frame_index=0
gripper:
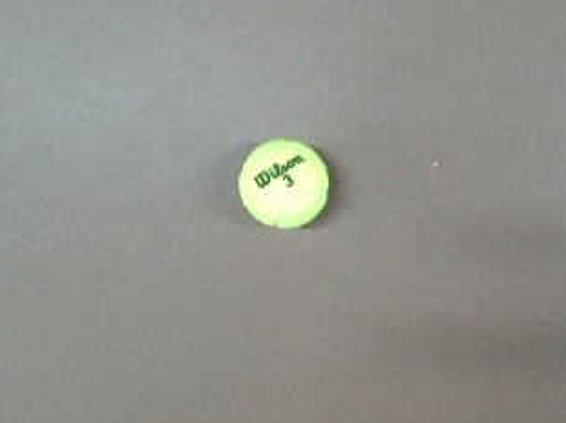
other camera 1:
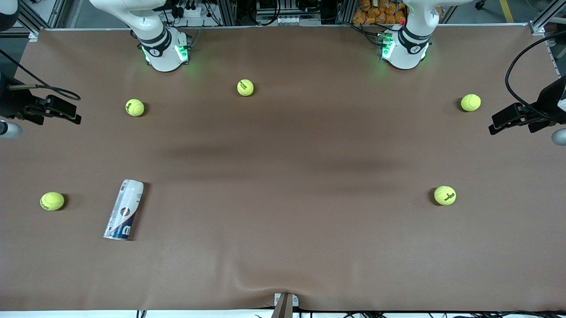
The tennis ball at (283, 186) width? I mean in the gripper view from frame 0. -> About 7.1 centimeters
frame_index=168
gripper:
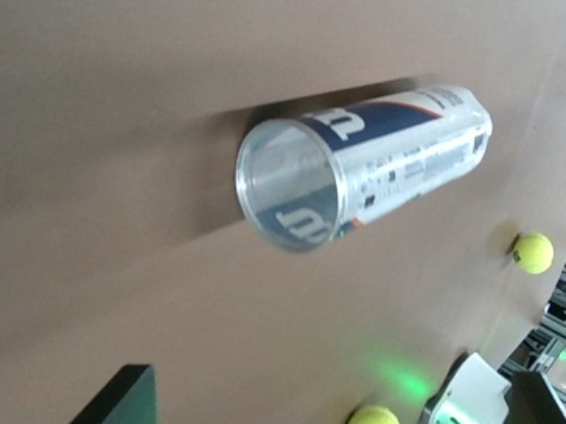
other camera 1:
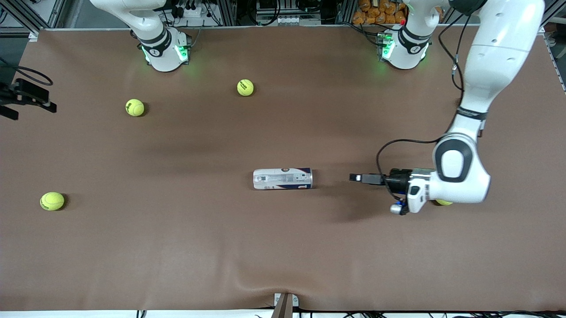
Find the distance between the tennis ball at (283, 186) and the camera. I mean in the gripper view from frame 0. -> About 52.8 centimeters
